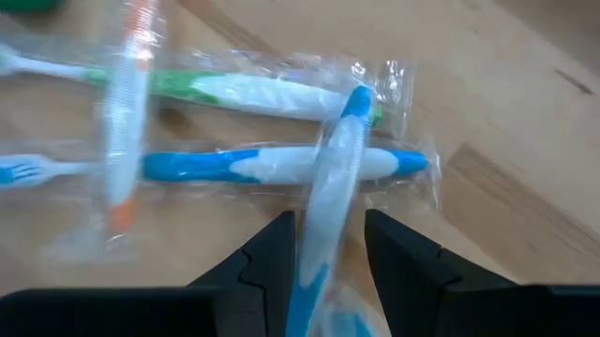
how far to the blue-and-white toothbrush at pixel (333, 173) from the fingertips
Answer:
Approximately 2.2cm.
